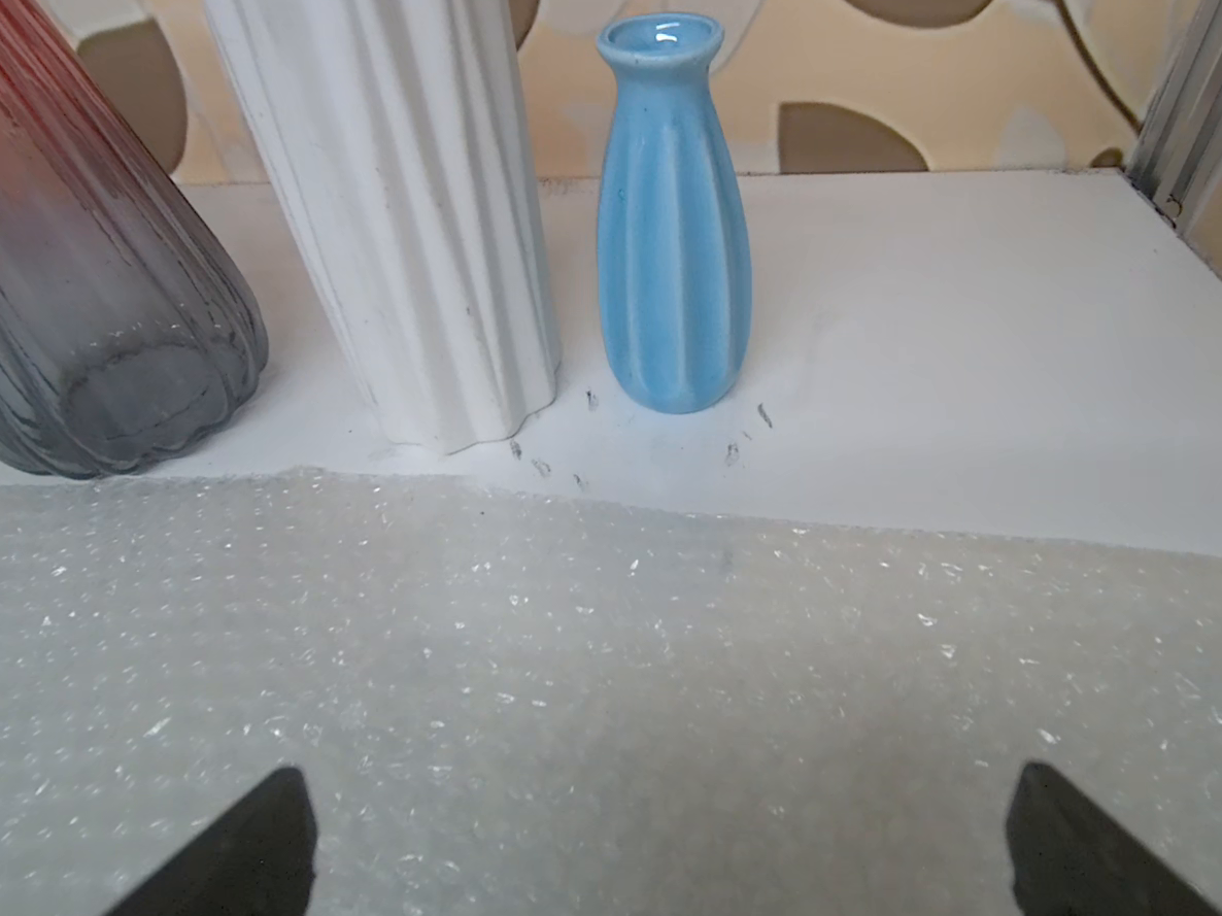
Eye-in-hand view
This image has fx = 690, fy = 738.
Which is nearest the camera out of the bubble wrap sheet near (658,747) and the small blue vase?
Answer: The bubble wrap sheet
The small blue vase — how wide is it in reality, in cm?
Answer: 5 centimeters
